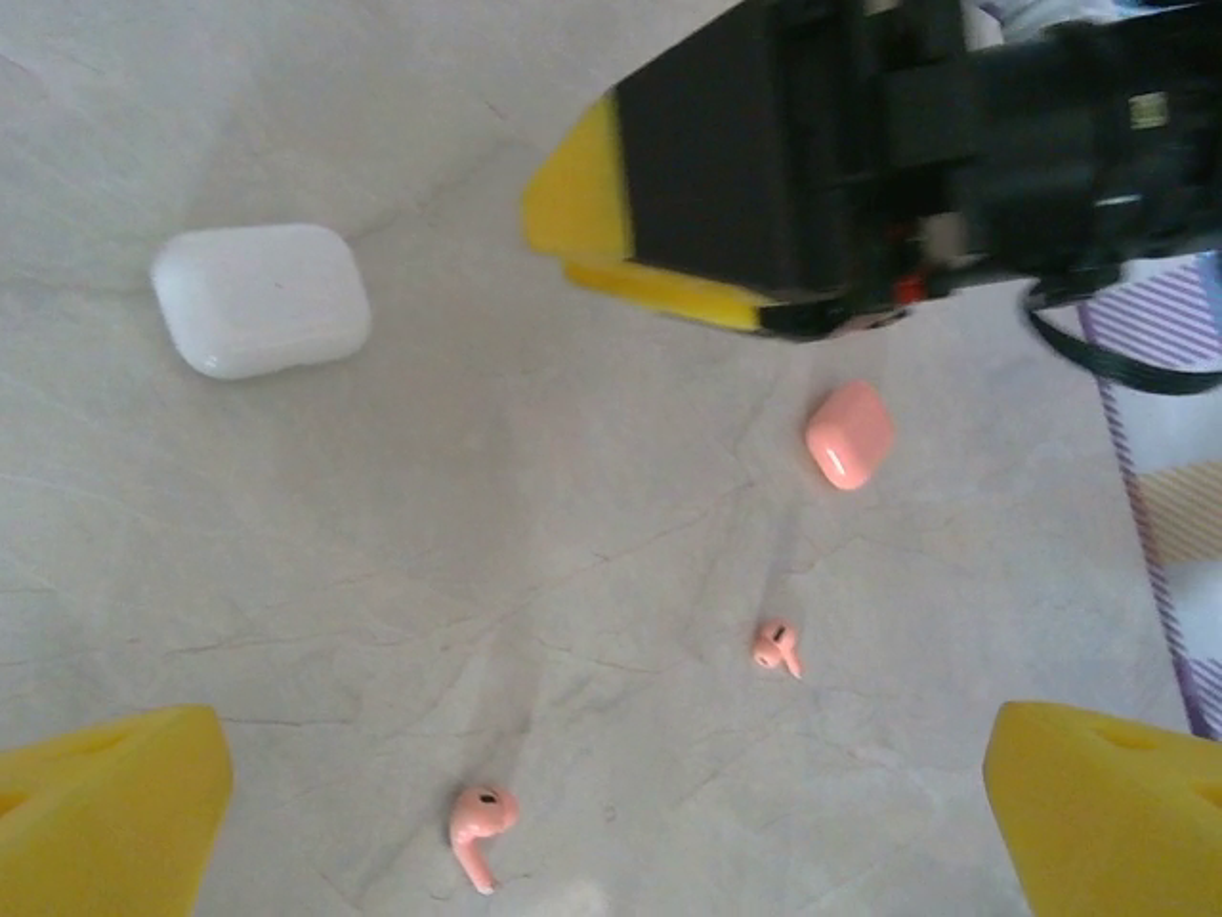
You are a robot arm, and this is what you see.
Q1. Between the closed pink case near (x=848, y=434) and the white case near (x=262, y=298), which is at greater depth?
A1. The closed pink case.

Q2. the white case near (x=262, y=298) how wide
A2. Approximately 5.9 cm.

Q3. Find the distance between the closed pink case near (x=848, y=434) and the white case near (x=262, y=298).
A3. Approximately 27.9 cm.

